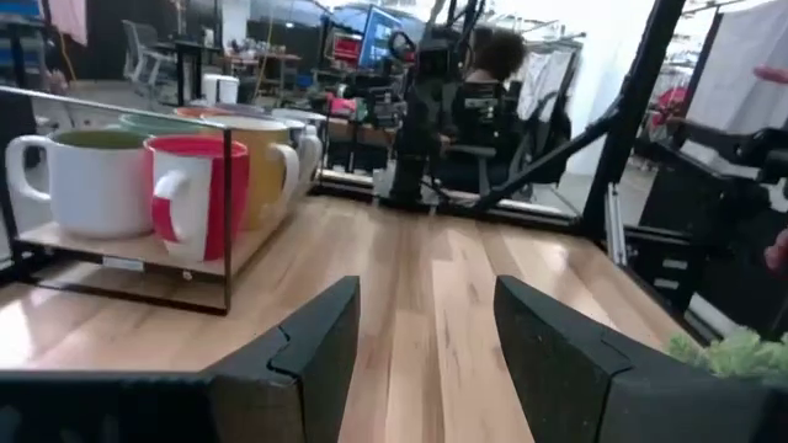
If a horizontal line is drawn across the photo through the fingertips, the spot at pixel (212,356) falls below it.
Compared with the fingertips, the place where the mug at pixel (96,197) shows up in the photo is higher.
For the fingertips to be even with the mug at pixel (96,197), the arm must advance 25 cm.
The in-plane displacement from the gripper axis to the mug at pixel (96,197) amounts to 29 cm to the left and 4 cm down.
